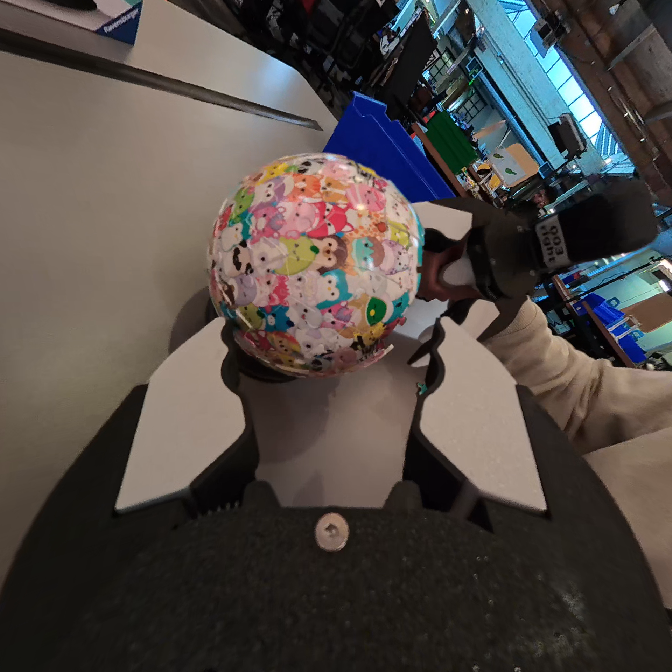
Question: Depth to the spot at (548, 1), please. Report lengths in centimetres.
Answer: Around 474.7 cm.

Question: What's the camera's distance to the spot at (289, 251) (centimetres)?
Answer: About 11.6 cm from the camera.

Question: How far does the spot at (365, 251) lie from the point of view of this shot (centimetres)?
Answer: Around 12.1 cm.

Question: which one closer to camera, the spot at (171, 300) or the spot at (581, 56)?
Answer: I'd say the spot at (171, 300).

Question: Of the spot at (505, 136) and the spot at (214, 393), which has the smaller depth?
Answer: The spot at (214, 393) is closest.

